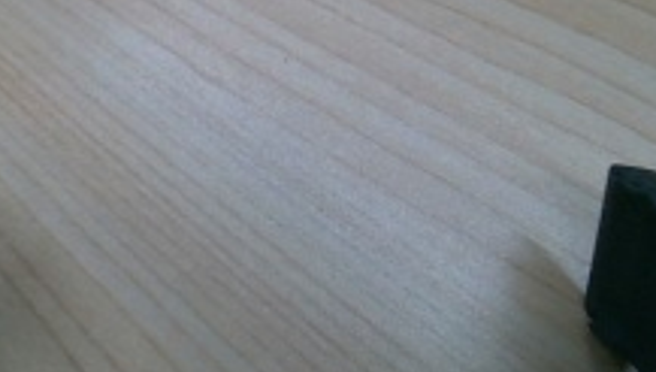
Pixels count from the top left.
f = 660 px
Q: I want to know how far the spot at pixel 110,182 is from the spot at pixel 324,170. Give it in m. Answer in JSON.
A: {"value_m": 0.034}
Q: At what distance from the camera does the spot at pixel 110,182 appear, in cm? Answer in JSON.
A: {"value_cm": 10.0}
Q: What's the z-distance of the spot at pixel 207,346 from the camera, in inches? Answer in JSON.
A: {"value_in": 3.7}
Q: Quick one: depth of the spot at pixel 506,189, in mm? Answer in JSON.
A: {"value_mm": 111}
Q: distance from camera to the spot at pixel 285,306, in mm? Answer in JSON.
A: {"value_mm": 97}
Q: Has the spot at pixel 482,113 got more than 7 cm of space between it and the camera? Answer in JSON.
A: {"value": true}
